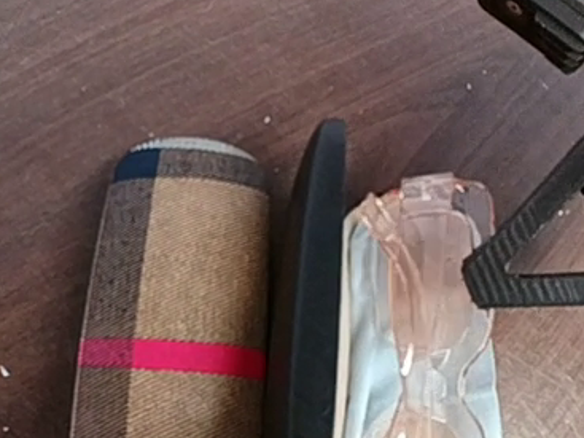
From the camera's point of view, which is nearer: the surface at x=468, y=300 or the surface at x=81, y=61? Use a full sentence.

When the surface at x=468, y=300 and the surface at x=81, y=61 are compared by distance to the camera, the closer is the surface at x=468, y=300.

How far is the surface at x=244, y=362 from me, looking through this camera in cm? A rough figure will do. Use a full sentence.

Relative to the camera, the surface at x=244, y=362 sits at a depth of 16cm.

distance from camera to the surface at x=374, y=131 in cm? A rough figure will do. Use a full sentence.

In camera coordinates, the surface at x=374, y=131 has a depth of 27cm.

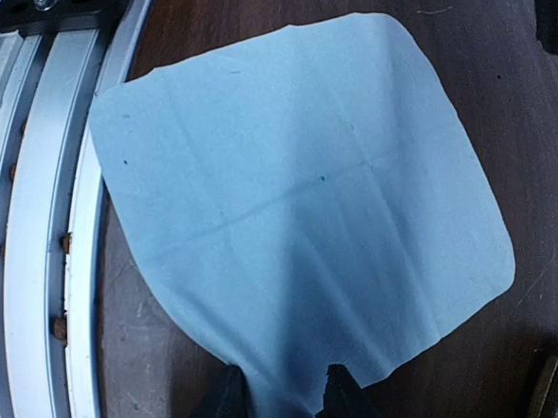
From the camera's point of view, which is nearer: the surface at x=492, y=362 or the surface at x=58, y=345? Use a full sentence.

When the surface at x=492, y=362 and the surface at x=58, y=345 are compared by distance to the camera, the closer is the surface at x=58, y=345.

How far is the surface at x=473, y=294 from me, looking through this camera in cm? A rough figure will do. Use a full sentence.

Relative to the camera, the surface at x=473, y=294 sits at a depth of 11cm.

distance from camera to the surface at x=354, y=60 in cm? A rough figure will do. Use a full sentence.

In camera coordinates, the surface at x=354, y=60 has a depth of 12cm.

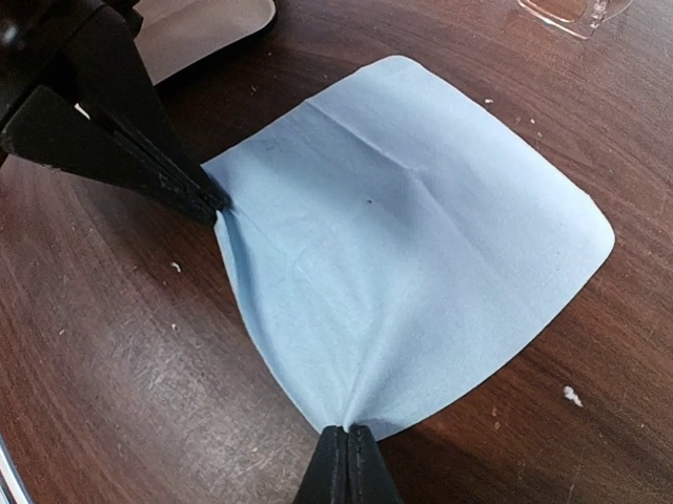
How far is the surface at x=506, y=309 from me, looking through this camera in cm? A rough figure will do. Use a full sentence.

Relative to the camera, the surface at x=506, y=309 sits at a depth of 10cm.

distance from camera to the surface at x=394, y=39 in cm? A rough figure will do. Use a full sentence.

In camera coordinates, the surface at x=394, y=39 has a depth of 17cm.

